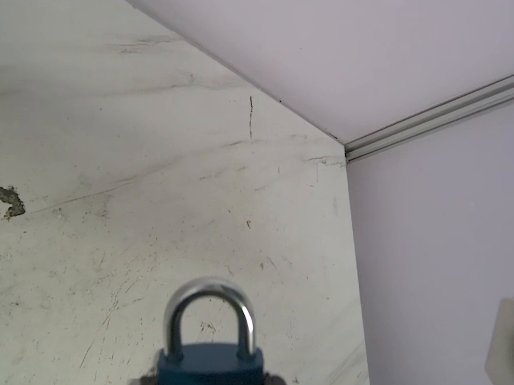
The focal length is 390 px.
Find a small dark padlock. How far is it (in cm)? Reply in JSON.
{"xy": [211, 376], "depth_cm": 8.5}
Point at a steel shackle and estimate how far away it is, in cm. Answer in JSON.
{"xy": [199, 287], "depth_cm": 9.0}
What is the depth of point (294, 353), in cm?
52.6
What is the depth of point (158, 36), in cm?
51.6
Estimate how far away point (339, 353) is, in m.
0.59
